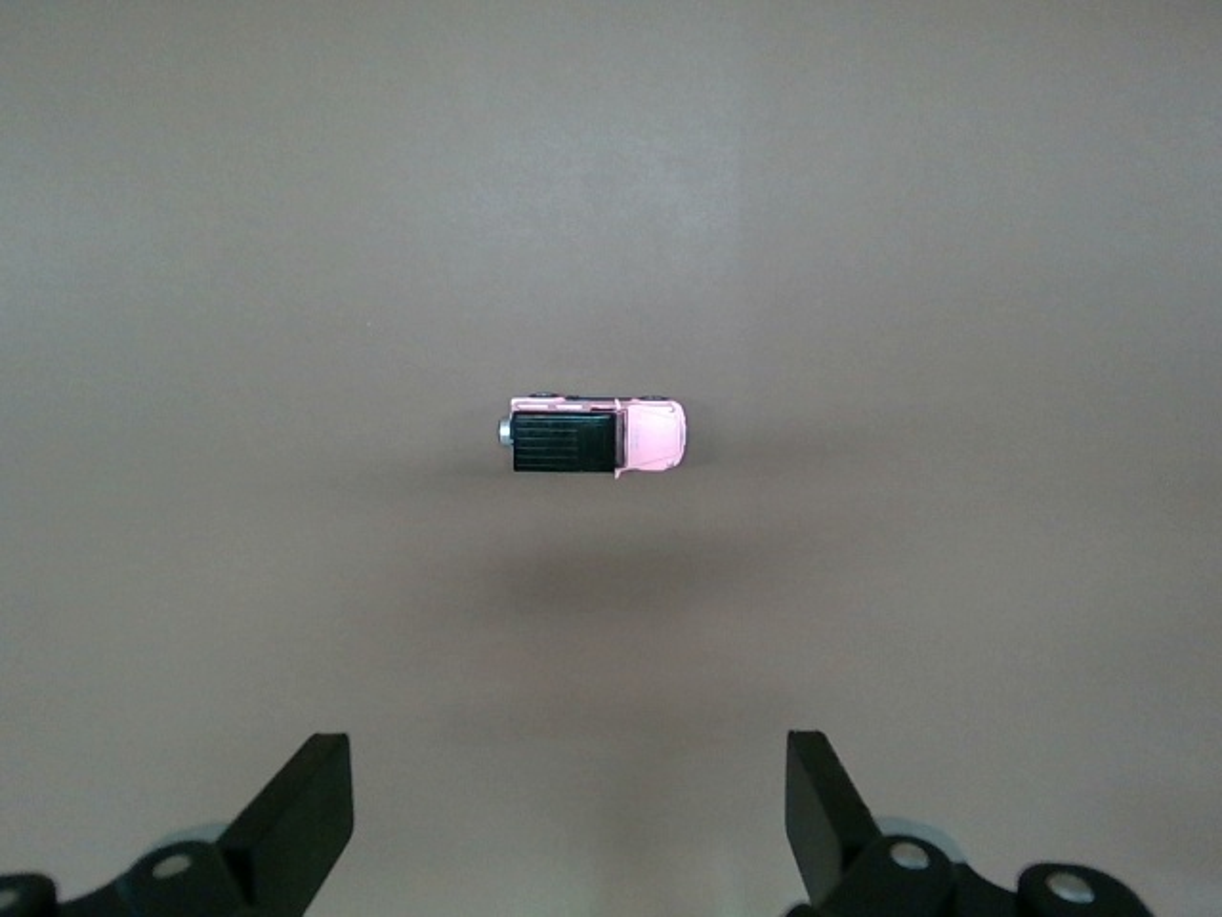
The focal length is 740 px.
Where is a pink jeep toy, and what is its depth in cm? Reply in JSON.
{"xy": [554, 430], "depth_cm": 49.8}
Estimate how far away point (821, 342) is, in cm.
53.8
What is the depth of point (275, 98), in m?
0.504
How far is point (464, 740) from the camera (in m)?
0.608
